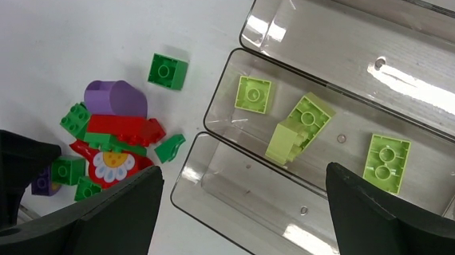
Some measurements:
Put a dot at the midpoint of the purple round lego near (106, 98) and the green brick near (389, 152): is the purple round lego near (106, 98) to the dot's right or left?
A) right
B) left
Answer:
B
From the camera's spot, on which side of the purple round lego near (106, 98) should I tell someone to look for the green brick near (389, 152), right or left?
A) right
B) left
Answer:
A
